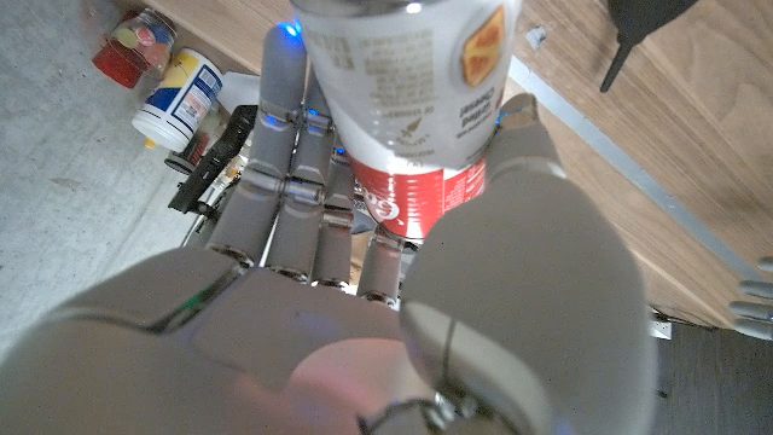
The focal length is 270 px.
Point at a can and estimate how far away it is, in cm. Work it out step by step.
Pixel: (173, 110)
Edges: (153, 141), (209, 61)
Apparent span = sqrt((209 - 153)^2 + (141 - 61)^2) = 98 px
True span ≈ 22.1 cm
Distance from the camera = focal length * true span / apparent span = 270 * 22.1 / 98 = 60.9 cm
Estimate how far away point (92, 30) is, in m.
0.581
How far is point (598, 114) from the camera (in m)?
0.271
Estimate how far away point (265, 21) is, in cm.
32.3
